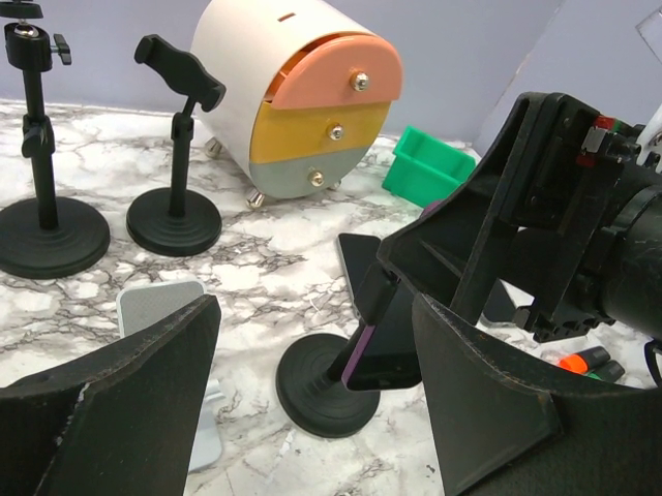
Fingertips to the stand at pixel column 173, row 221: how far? 39.4 centimeters.
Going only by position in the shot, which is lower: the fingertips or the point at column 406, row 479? The point at column 406, row 479.
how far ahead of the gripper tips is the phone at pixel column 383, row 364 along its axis 4.1 centimeters.
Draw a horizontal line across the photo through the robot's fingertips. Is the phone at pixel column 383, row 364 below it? Yes.
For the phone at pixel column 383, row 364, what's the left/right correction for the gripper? Right: 4.1 centimeters.
